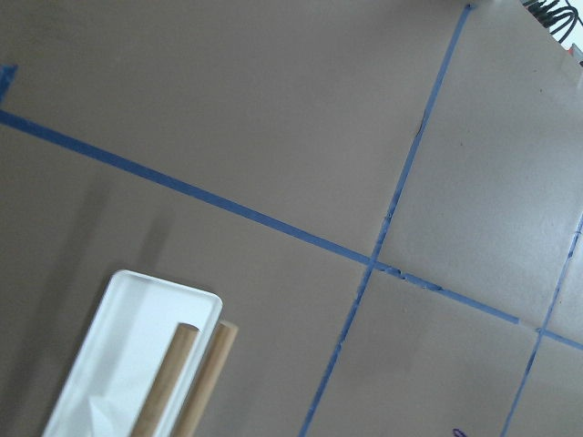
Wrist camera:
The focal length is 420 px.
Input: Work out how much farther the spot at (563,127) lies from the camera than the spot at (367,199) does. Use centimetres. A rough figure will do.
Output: 16
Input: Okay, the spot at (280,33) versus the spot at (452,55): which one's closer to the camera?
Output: spot at (280,33)
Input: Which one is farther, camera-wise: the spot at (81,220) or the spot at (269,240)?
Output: spot at (269,240)
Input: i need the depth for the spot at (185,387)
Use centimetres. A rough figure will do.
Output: 42
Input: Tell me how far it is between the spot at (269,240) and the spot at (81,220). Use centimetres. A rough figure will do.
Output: 18
